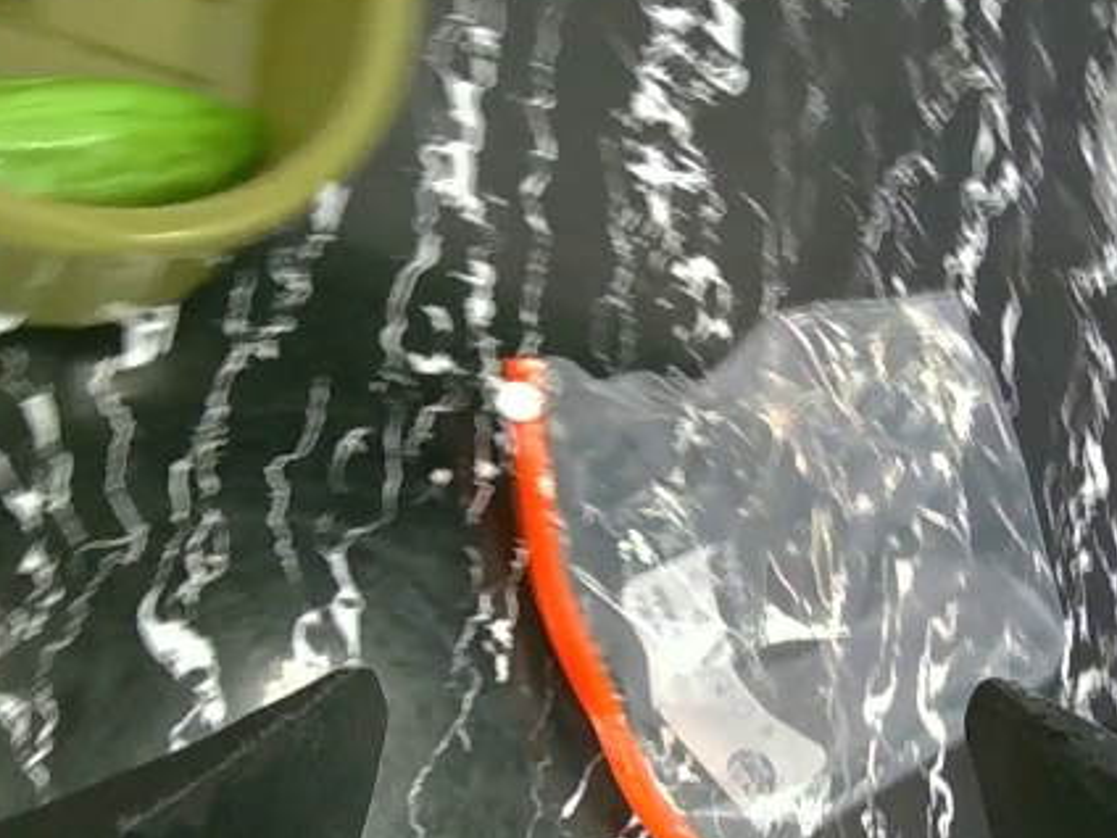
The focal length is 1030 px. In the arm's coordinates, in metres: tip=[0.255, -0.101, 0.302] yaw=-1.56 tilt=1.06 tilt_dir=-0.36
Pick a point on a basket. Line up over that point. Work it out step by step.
Basket: at (283, 17)
Going straight down, the gripper lands at: (266, 662)
Error right in the image ≈ -0.012 m
Error up in the image ≈ 0.241 m
Image right, in the arm's axes = (cos(yaw), sin(yaw)) = (cos(-1.56), sin(-1.56)) = (0.011, -1.000)
Image up, in the arm's axes = (-sin(yaw), cos(yaw)) = (1.000, 0.011)
Move = error right × image right + error up × image up = -0.012 × (0.011, -1.000) + 0.241 × (1.000, 0.011) = (0.241, 0.015) m
Goal = tip + move = (0.255, -0.101) + (0.241, 0.015) = (0.496, -0.086) m
Distance to move = √(0.241² + 0.015²) = 0.241 m
Already lined up (within 0.02 m)? 0.241 ≥ 0.02, so no
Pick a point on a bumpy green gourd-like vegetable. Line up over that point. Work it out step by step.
Bumpy green gourd-like vegetable: at (119, 143)
Going straight down, the gripper lands at: (266, 662)
Error right in the image ≈ -0.064 m
Error up in the image ≈ 0.163 m
Image right, in the arm's axes = (cos(yaw), sin(yaw)) = (cos(-1.56), sin(-1.56)) = (0.011, -1.000)
Image up, in the arm's axes = (-sin(yaw), cos(yaw)) = (1.000, 0.011)
Move = error right × image right + error up × image up = -0.064 × (0.011, -1.000) + 0.163 × (1.000, 0.011) = (0.162, 0.066) m
Goal = tip + move = (0.255, -0.101) + (0.162, 0.066) = (0.417, -0.035) m
Distance to move = √(0.162² + 0.066²) = 0.175 m
Already lined up (within 0.02 m)? 0.175 ≥ 0.02, so no
